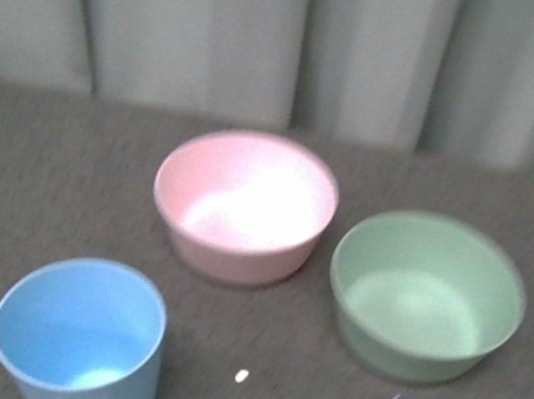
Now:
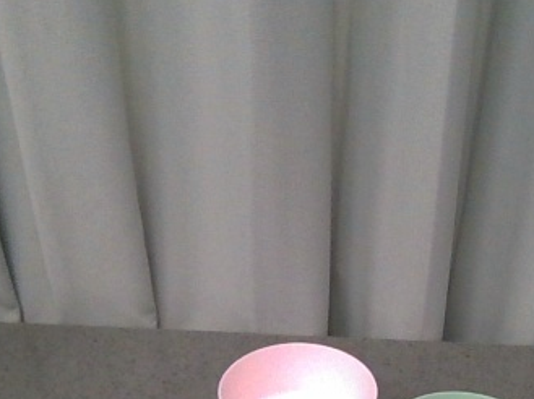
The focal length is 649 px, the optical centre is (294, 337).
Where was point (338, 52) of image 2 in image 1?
out of view
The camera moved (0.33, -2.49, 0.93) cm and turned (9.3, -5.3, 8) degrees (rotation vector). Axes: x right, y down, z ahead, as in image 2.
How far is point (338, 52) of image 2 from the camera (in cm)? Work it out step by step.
In image 1: out of view, so can't triangulate
Depth ≈ 52.6 cm
